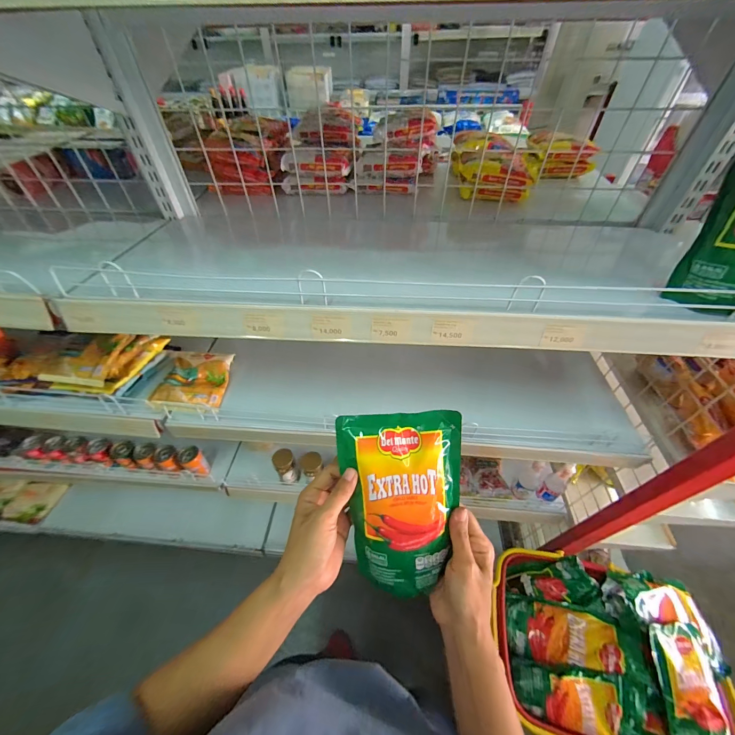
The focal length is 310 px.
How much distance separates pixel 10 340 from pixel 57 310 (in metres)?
0.484

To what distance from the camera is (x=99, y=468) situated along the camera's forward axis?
89.8 centimetres

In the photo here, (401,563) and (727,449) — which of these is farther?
(727,449)

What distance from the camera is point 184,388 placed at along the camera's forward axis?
2.034 ft

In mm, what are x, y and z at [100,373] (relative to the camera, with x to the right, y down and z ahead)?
(-504, 11, 583)

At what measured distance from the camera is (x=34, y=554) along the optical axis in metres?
1.315

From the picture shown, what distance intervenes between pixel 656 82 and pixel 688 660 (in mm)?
2745

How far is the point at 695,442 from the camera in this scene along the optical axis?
0.545m

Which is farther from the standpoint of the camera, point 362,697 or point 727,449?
point 727,449

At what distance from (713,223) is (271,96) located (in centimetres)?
213.2

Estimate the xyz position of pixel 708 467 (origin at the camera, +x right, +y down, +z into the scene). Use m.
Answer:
(0.574, 0.169, 0.522)

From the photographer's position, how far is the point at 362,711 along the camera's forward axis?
305 mm

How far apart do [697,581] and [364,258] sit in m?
2.085

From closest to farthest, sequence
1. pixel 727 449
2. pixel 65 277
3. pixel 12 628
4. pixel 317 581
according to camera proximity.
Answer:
pixel 317 581
pixel 65 277
pixel 727 449
pixel 12 628

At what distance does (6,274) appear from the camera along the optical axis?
1.243ft

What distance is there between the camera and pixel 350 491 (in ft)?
1.060

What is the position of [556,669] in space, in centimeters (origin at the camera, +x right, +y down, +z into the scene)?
(36.8, 58.7, 60.3)

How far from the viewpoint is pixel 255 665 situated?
29.1 cm

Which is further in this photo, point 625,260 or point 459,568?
point 625,260

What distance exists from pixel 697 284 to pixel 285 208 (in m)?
0.691

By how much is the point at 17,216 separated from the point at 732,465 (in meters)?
1.463

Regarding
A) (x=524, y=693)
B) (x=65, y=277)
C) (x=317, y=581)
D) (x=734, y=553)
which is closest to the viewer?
(x=317, y=581)

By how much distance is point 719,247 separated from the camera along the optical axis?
1.094ft
